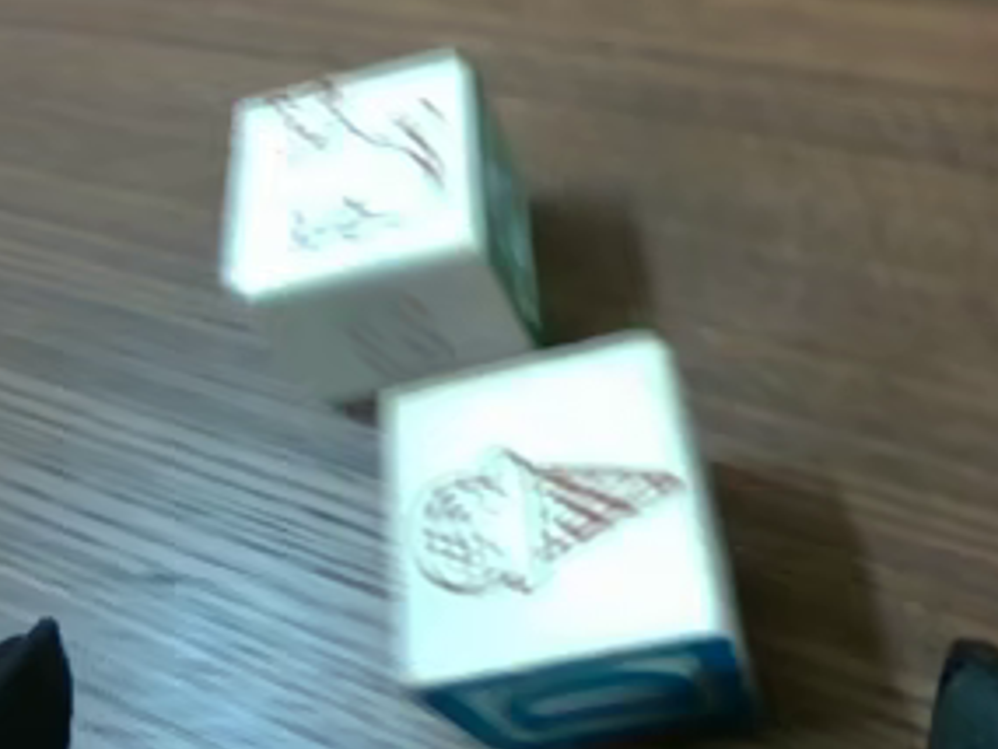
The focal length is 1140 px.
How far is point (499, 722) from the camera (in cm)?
10.9
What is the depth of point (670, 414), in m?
0.107
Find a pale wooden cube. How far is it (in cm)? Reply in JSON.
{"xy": [569, 631], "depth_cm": 9.9}
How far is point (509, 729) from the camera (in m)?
0.112
